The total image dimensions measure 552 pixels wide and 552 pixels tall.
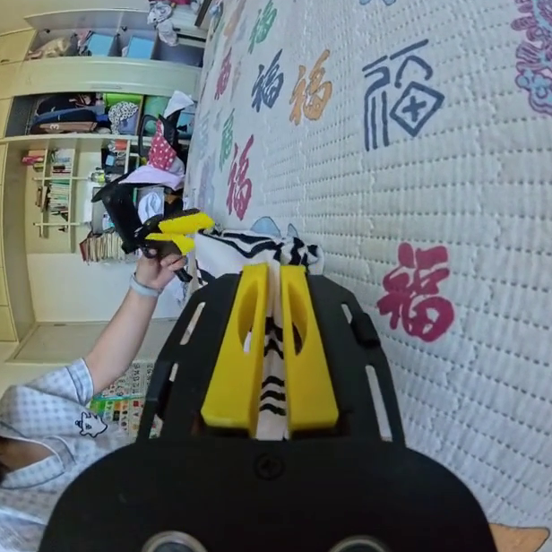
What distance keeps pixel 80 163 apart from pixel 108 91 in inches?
39.32

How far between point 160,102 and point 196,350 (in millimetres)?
3054

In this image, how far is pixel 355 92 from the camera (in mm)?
158

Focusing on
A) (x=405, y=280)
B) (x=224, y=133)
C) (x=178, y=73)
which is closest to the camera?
(x=405, y=280)

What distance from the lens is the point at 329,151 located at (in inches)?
7.54

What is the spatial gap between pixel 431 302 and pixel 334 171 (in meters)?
0.124

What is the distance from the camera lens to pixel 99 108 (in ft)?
6.308

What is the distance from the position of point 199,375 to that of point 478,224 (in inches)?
5.31

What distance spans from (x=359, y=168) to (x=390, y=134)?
0.111ft

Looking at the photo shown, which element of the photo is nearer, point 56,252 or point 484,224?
point 484,224

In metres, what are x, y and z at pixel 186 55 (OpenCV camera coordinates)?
(-0.993, -2.505, 2.076)

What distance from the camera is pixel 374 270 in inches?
6.28

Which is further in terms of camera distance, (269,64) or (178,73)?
(178,73)

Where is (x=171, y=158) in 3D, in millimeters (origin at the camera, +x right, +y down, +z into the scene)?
(-634, -719, 1354)

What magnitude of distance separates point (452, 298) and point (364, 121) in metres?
0.133

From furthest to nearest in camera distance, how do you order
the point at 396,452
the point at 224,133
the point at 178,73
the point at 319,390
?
the point at 178,73
the point at 224,133
the point at 319,390
the point at 396,452

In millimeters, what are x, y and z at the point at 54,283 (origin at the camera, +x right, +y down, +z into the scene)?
(-2916, 108, 2524)

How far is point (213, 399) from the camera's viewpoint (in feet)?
0.208

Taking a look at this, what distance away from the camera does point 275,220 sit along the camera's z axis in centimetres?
27.9

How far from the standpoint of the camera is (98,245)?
7.590ft

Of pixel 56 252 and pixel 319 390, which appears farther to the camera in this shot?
pixel 56 252

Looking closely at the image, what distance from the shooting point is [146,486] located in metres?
0.038

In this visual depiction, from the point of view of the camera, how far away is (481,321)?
0.315 feet
